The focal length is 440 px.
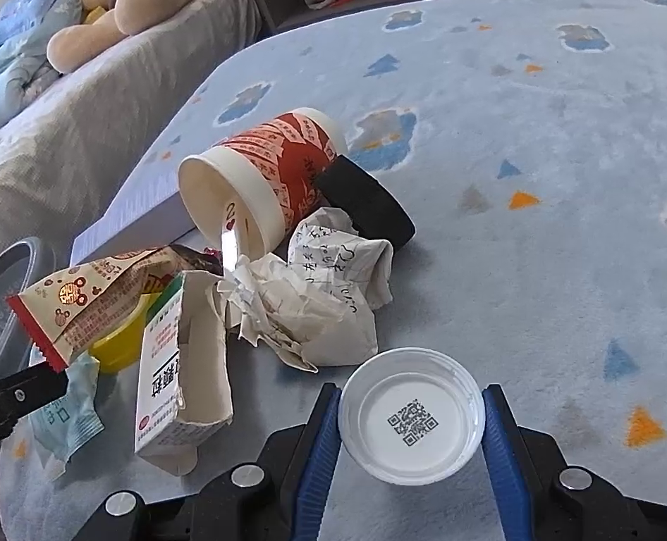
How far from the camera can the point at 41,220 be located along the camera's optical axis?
671 millimetres

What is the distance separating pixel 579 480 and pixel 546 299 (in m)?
0.12

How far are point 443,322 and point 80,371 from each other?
0.18 metres

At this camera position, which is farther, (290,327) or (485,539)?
(290,327)

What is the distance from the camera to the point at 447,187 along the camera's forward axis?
0.23 metres

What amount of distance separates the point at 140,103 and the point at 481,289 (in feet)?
3.33

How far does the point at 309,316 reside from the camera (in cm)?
16.4

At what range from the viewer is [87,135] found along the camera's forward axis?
782 millimetres

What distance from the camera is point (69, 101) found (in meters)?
0.75

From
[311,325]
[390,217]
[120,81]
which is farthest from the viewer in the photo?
[120,81]

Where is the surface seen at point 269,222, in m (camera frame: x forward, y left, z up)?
(0.206, 0.031, 0.023)

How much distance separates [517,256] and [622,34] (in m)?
0.33

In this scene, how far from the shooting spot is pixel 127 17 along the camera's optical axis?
3.325 ft

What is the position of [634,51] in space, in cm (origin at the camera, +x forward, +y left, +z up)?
(28.7, -26.3, 20.9)

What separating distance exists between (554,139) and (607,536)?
24.2cm

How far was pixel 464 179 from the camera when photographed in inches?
9.20

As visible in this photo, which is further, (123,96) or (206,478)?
(123,96)

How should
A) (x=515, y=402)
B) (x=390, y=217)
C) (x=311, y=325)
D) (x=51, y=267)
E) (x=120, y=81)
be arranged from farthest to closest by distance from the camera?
1. (x=120, y=81)
2. (x=51, y=267)
3. (x=390, y=217)
4. (x=311, y=325)
5. (x=515, y=402)

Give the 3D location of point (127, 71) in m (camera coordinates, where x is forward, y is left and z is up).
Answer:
(0.885, 0.518, 0.474)

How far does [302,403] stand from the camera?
17.7 cm

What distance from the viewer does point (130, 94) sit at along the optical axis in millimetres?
896

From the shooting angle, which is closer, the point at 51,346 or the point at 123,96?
the point at 51,346

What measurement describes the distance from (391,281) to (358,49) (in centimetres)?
34.1
